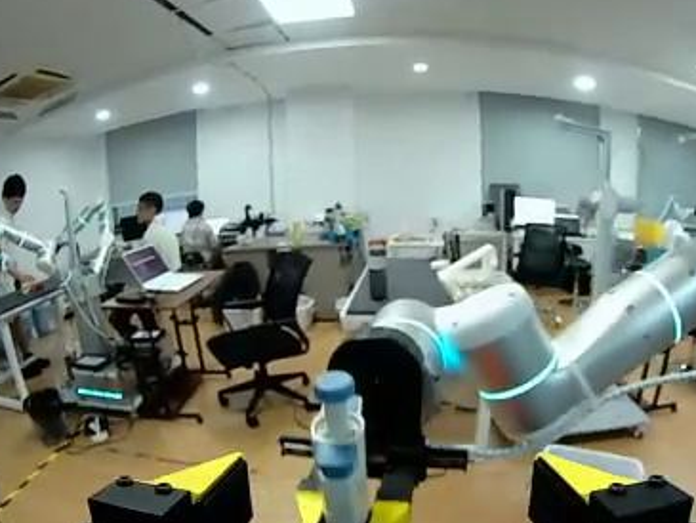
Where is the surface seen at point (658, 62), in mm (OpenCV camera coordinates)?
(2835, -2039, 2656)

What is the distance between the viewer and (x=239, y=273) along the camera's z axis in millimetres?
3483

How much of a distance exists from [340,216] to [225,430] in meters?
2.328

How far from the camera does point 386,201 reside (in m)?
4.972

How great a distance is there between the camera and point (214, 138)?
5129 mm

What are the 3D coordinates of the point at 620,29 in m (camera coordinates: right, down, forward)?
(2.081, -1.965, 2.307)

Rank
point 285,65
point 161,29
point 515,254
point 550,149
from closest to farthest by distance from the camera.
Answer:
point 161,29 → point 285,65 → point 515,254 → point 550,149

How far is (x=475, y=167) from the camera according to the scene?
4852mm

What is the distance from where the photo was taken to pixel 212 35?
2857 millimetres

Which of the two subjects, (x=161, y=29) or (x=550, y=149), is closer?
(x=161, y=29)

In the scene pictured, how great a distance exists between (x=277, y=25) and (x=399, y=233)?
292.9cm

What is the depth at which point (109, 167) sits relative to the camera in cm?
528.6

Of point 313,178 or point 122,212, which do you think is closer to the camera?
point 313,178

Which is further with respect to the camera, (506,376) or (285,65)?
(285,65)

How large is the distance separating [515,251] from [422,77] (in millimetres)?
2284

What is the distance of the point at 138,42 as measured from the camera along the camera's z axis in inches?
104.17

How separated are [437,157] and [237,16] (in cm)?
305.8

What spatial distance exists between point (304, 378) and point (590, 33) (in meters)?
3.527

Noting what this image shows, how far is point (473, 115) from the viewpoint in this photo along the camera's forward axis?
186.59 inches

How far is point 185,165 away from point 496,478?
5232mm

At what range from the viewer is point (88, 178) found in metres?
5.013

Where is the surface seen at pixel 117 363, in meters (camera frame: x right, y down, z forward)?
(-1.423, 0.571, 2.129)

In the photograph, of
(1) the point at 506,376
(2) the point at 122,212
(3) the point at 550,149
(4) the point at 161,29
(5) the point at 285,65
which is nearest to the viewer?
(1) the point at 506,376
